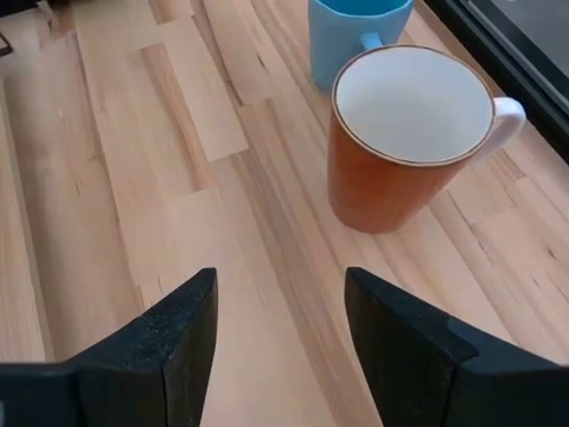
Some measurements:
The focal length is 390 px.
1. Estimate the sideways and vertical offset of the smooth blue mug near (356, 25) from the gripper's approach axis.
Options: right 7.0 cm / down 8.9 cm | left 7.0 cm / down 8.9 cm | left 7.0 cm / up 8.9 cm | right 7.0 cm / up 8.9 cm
right 7.0 cm / up 8.9 cm
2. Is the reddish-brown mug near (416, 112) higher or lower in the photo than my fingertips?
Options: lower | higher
higher
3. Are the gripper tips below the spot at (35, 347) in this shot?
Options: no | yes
no
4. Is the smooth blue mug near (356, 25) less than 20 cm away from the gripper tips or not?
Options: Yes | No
No
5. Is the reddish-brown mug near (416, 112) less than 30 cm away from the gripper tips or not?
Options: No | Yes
Yes
